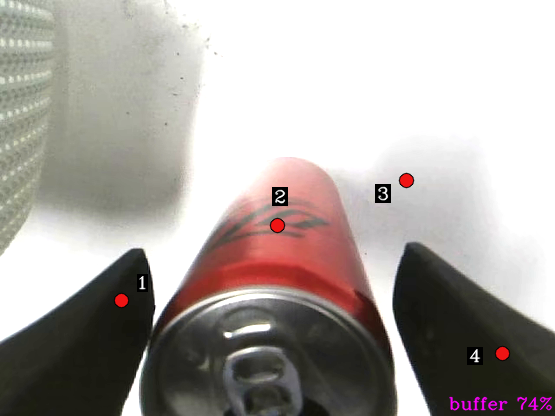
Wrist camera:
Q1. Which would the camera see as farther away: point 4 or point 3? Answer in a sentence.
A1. It would be point 3.

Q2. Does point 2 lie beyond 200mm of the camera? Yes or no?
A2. No.

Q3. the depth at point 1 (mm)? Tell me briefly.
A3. Somewhere near 96mm.

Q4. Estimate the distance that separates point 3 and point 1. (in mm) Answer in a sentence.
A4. It's about 168mm.

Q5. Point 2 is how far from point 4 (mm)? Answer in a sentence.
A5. I'd say 60mm.

